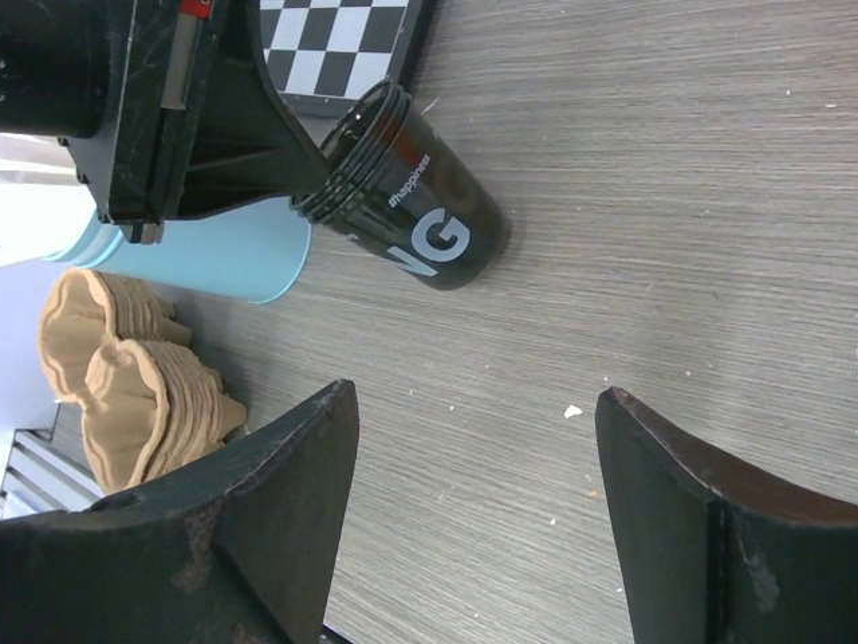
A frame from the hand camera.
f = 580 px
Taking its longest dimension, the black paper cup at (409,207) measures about 112 mm.
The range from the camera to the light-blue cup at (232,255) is 415 mm.
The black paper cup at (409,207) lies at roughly 300 mm from the camera.
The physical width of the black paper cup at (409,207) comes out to 69 mm.
